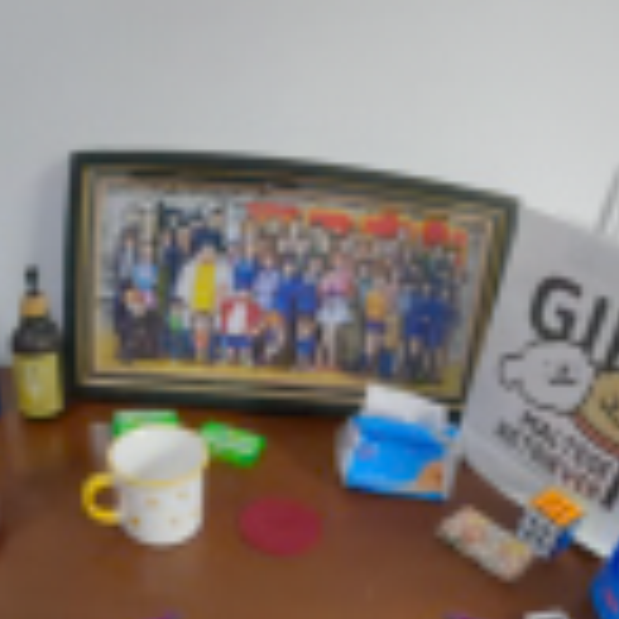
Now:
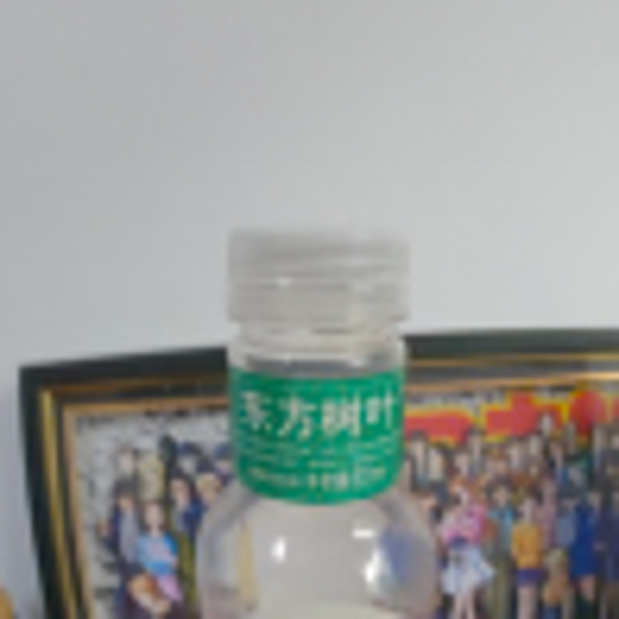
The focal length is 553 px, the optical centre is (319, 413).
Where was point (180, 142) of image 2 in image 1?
[198, 14]
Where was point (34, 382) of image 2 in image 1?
[79, 161]
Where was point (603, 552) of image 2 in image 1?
[428, 323]
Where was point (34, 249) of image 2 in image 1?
[83, 72]
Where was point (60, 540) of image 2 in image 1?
[81, 263]
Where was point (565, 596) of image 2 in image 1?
[398, 346]
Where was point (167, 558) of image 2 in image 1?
[150, 279]
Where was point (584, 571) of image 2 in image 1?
[412, 332]
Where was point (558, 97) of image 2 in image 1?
[477, 25]
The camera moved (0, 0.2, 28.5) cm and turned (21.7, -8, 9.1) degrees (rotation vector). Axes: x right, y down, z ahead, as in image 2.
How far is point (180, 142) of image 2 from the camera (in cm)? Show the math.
Same point in image 1: (198, 14)
Lens distortion: too large to triangulate
Depth by eye ~ 46.0 cm
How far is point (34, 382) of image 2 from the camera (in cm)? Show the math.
Same point in image 1: (79, 161)
Lens distortion: too large to triangulate
Depth by eye ~ 41.6 cm
